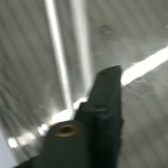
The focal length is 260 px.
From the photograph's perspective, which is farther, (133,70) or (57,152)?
(133,70)

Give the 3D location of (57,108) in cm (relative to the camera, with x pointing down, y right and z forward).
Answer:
(1.7, -1.7, 19.4)

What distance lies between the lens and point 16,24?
214 millimetres

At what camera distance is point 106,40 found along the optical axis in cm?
20.5

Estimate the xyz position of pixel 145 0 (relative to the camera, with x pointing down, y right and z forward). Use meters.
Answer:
(-0.070, 0.051, 0.211)

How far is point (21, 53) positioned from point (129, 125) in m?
0.096

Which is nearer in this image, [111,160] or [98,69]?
[111,160]

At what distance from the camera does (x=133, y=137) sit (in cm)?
18.5

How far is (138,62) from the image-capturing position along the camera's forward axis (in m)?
0.198

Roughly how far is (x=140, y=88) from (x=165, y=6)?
0.243ft

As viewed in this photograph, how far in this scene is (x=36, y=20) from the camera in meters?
0.214

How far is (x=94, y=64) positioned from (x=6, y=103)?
80 millimetres

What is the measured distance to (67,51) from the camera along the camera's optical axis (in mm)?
205

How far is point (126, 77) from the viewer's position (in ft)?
0.642

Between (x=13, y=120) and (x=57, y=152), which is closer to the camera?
(x=57, y=152)

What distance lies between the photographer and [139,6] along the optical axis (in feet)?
0.688

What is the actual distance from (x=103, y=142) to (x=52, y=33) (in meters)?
0.147

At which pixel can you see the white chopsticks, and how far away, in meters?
(57, 33), 0.207 meters
